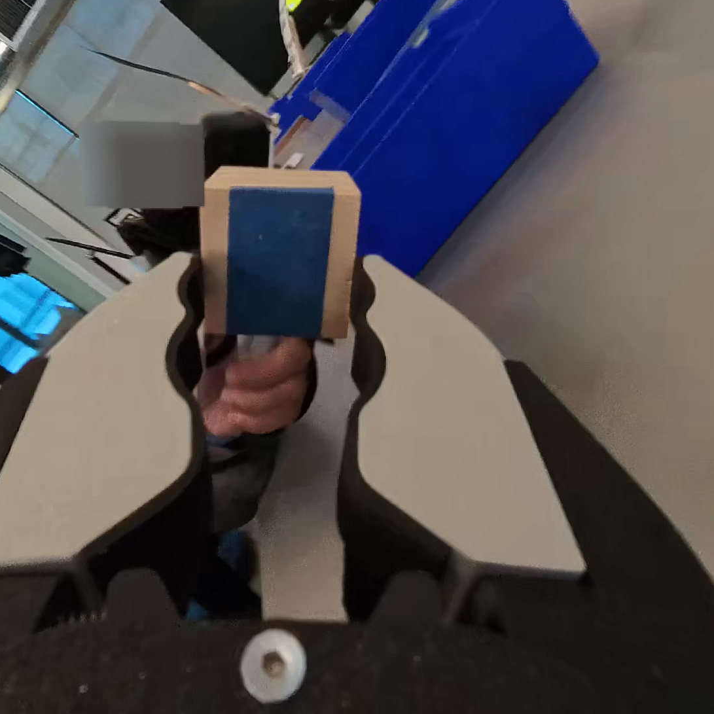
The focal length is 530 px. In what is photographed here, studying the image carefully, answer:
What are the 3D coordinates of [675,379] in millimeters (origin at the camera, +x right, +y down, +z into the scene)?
(124, 6, 236)

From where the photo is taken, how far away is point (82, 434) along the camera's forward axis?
0.243 feet

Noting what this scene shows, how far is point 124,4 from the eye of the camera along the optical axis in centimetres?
415.9

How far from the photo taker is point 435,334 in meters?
0.103

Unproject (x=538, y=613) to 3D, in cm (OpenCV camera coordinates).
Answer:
(1.9, 2.7, 6.4)

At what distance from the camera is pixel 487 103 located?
41.8 cm

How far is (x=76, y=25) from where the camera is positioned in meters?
4.151

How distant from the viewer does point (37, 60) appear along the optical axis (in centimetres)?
419.0

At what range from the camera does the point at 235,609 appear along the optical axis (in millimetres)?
610

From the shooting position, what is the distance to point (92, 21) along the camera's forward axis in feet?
13.652

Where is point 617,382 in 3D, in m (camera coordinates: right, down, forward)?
(0.111, 0.008, 0.254)

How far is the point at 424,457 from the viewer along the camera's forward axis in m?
0.079
